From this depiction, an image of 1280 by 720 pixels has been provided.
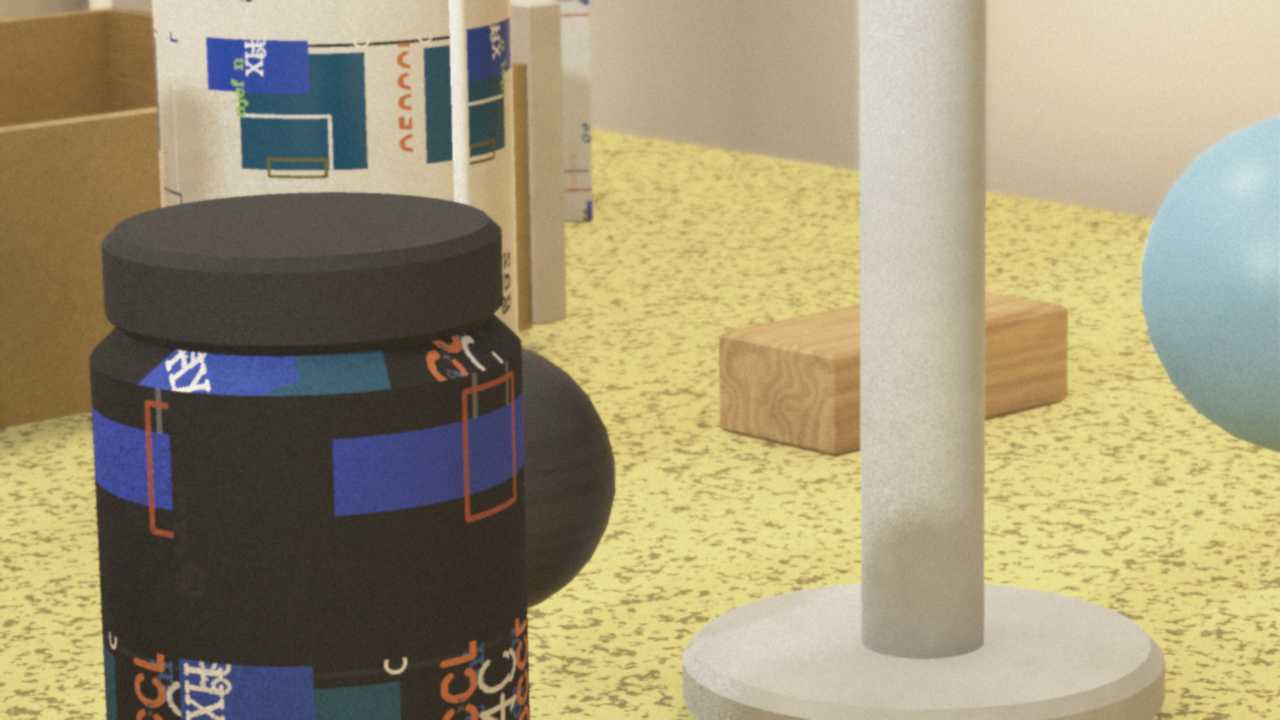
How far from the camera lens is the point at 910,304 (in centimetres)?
76.1

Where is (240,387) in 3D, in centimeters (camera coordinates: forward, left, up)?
(55.7, 5.9, -0.4)

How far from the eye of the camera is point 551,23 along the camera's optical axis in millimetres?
1132

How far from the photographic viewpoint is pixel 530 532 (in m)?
0.739

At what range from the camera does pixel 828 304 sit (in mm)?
1216

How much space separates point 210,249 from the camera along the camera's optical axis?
22.18 inches

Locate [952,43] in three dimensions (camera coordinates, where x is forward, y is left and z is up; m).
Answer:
(0.751, -0.063, 0.063)

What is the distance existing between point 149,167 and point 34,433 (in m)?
0.082

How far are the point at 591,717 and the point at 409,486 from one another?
0.760 feet

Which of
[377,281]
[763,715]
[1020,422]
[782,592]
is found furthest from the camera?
[1020,422]

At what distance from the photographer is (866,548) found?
2.559 ft

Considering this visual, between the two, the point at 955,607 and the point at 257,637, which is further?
the point at 955,607

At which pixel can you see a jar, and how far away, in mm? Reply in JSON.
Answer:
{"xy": [310, 463], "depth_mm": 558}

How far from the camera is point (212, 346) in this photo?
56.0cm

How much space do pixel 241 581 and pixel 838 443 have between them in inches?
18.12

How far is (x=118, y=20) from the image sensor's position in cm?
127.9

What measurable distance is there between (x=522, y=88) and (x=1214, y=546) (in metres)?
0.307

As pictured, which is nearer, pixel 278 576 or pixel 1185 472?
pixel 278 576
